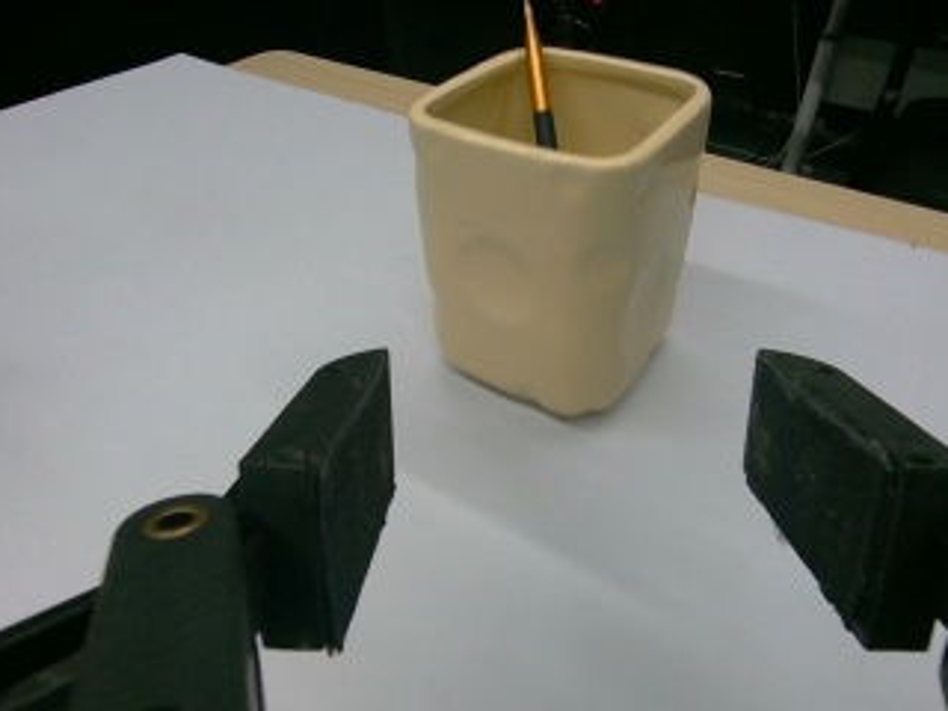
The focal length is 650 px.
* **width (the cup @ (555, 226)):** 10 centimeters.
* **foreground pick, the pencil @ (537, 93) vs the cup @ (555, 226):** The cup.
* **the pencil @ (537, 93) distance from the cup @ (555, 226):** 8 centimeters.
